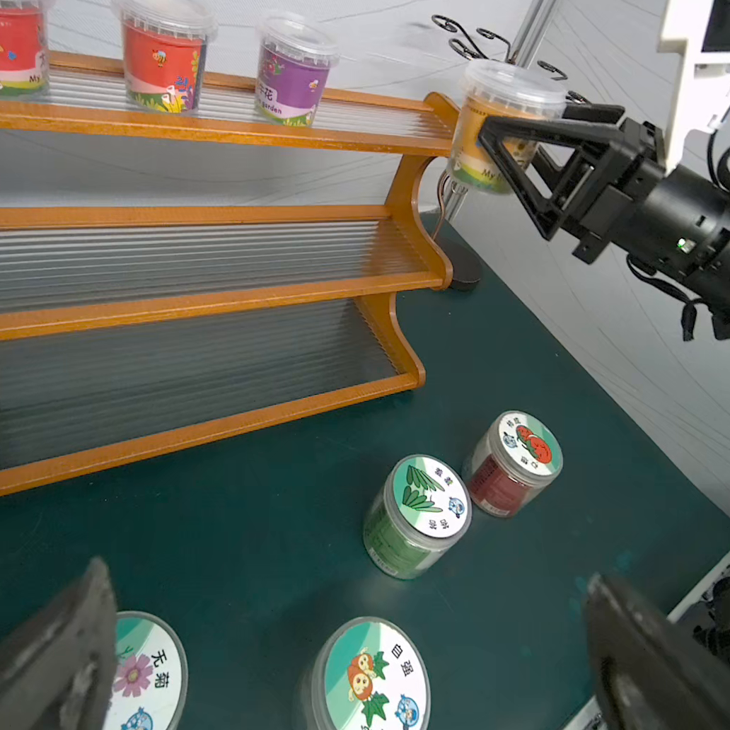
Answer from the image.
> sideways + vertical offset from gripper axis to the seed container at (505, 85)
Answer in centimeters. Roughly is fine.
The gripper should go 9 cm to the right and 8 cm up.
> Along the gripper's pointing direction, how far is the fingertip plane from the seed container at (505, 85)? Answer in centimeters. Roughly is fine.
Estimated 26 cm.
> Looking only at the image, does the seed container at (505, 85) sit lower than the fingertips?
No.
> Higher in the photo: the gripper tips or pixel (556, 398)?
Pixel (556, 398) is higher in the photo.
